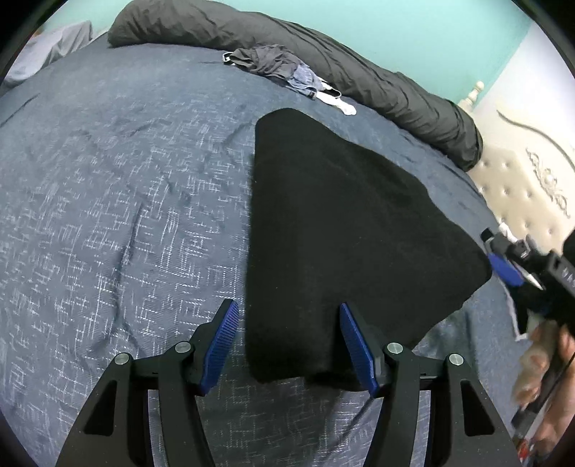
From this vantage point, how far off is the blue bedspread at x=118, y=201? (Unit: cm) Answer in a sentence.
That's 14.8 centimeters.
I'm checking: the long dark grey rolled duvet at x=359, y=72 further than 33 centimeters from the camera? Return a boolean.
true
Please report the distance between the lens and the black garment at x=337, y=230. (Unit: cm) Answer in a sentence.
It's about 15.4 centimeters away.
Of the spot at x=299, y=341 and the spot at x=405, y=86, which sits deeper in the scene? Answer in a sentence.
The farther one is the spot at x=405, y=86.
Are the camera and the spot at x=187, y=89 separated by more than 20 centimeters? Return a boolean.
true
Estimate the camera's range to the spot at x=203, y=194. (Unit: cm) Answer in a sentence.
That's 19.1 centimeters.
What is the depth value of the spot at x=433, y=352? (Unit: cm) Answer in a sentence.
It's roughly 21.8 centimeters from the lens.
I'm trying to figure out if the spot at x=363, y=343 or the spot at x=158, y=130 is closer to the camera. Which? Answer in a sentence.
It's the spot at x=363, y=343.
